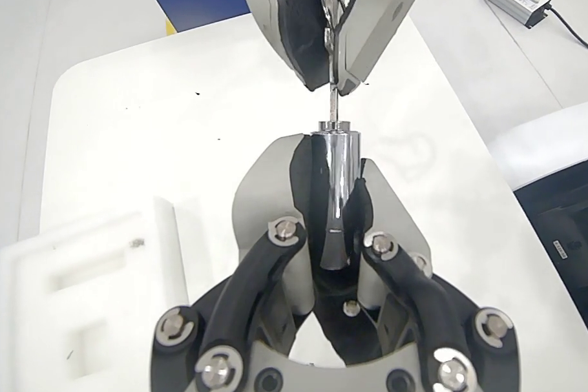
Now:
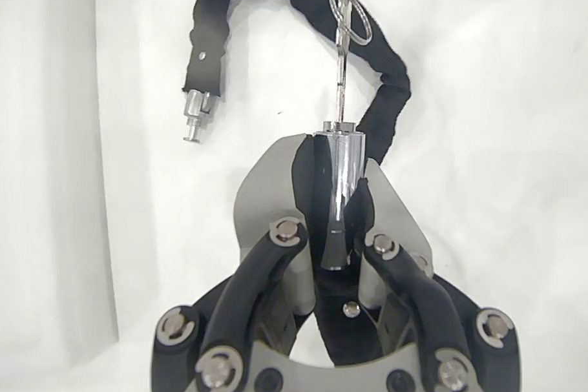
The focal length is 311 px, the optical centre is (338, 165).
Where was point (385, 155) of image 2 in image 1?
hidden
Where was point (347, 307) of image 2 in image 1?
moved
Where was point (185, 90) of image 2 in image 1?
hidden
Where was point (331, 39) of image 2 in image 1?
hidden
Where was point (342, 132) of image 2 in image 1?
moved
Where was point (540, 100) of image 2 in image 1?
[465, 238]
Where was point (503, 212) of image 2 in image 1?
hidden
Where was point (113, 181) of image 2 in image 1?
hidden
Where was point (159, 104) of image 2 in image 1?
hidden
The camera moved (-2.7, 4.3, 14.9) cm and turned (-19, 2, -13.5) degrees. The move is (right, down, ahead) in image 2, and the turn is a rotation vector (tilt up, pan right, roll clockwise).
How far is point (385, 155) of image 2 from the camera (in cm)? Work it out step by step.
In image 1: hidden, so can't triangulate
Estimated depth ≈ 22.1 cm
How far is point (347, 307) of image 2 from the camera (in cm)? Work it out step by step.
In image 1: it moved, so can't triangulate
Estimated depth ≈ 11.3 cm
